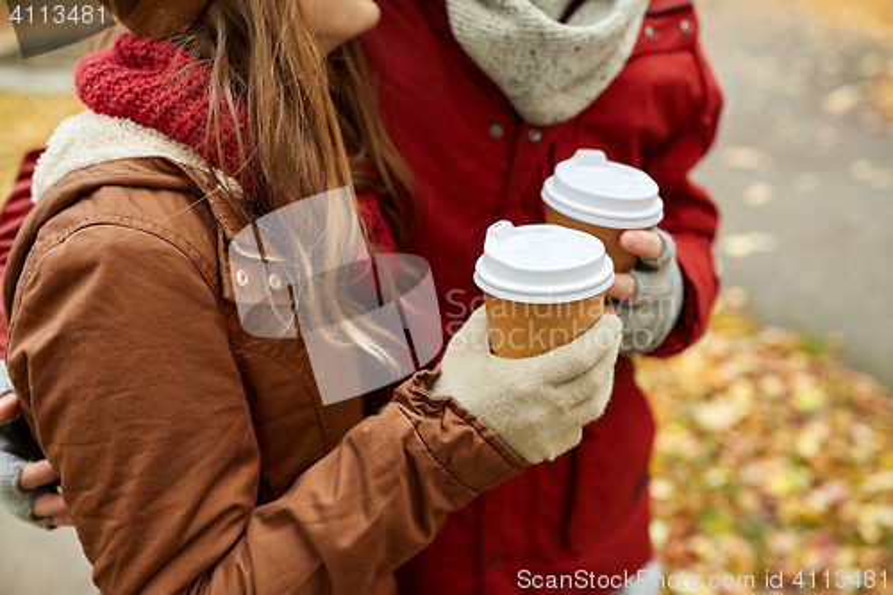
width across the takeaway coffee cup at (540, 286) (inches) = 3.7
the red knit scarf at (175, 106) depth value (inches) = 25.6
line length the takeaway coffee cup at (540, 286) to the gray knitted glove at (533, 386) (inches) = 2.8
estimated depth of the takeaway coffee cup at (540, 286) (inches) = 24.8
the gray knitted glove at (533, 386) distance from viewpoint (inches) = 25.8
